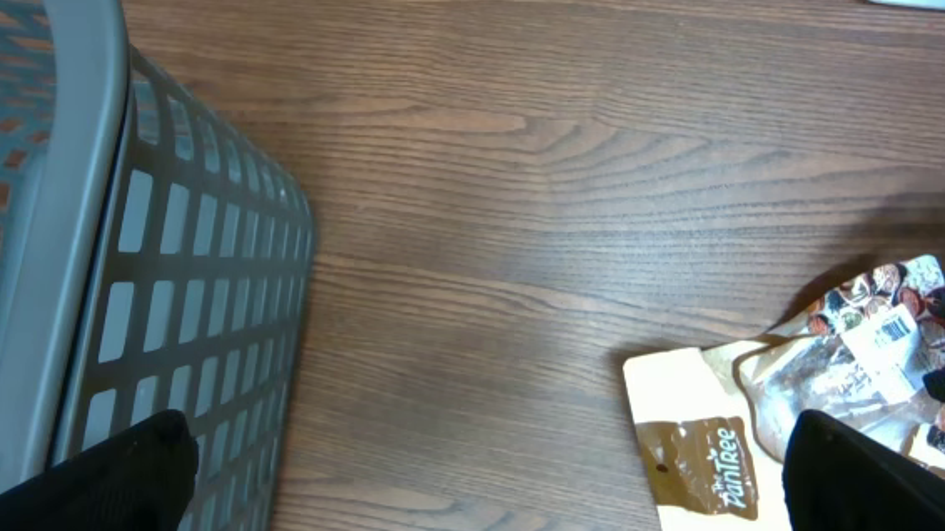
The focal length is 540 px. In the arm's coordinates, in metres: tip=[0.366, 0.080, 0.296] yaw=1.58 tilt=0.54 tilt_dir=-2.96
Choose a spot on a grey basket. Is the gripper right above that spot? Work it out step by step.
Grey basket: pixel (121, 239)
Going straight down, the gripper lands at: (500, 330)
Offset right in the picture ~ -0.111 m
Offset up in the picture ~ 0.042 m
Picture right, in the arm's axes = (cos(yaw), sin(yaw)) = (cos(1.58), sin(1.58)) = (-0.009, 1.000)
Picture up, in the arm's axes = (-sin(yaw), cos(yaw)) = (-1.000, -0.009)
Move = offset right * picture right + offset up * picture up = -0.111 * (-0.009, 1.000) + 0.042 * (-1.000, -0.009) = (-0.041, -0.111) m
Goal = tip + move = (0.366, 0.080) + (-0.041, -0.111) = (0.325, -0.031) m
Distance to move = sqrt((-0.041)**2 + (-0.111)**2) = 0.118 m
Lined up (within 0.02 m)? 0.118 >= 0.02, so no
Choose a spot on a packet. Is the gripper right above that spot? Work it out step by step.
Packet: pixel (840, 361)
Going straight down, the gripper lands at: (500, 330)
Offset right in the picture ~ 0.215 m
Offset up in the picture ~ -0.013 m
Picture right, in the arm's axes = (cos(yaw), sin(yaw)) = (cos(1.58), sin(1.58)) = (-0.009, 1.000)
Picture up, in the arm's axes = (-sin(yaw), cos(yaw)) = (-1.000, -0.009)
Move = offset right * picture right + offset up * picture up = 0.215 * (-0.009, 1.000) + (-0.013) * (-1.000, -0.009) = (0.011, 0.215) m
Goal = tip + move = (0.366, 0.080) + (0.011, 0.215) = (0.377, 0.295) m
Distance to move = sqrt(0.011**2 + 0.215**2) = 0.215 m
Lined up (within 0.02 m)? 0.215 >= 0.02, so no
